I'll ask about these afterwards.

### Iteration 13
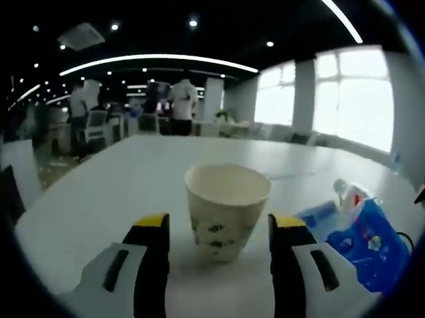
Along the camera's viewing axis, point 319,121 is 7 ft out.
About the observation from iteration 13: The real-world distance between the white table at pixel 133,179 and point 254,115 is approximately 15 ft.

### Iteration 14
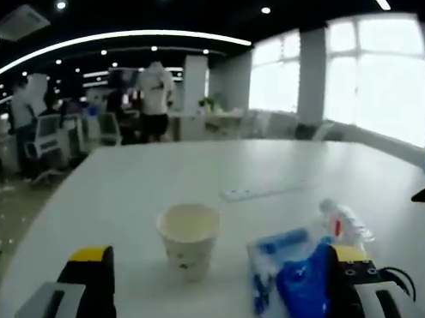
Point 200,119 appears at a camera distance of 10 ft.
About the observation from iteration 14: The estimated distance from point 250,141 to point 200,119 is 7 ft.
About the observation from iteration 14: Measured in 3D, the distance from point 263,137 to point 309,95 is 4 ft.
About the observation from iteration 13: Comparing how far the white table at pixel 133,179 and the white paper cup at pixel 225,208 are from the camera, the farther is the white table.
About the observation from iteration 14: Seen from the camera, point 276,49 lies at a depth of 11 ft.
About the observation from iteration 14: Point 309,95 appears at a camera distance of 9 ft.
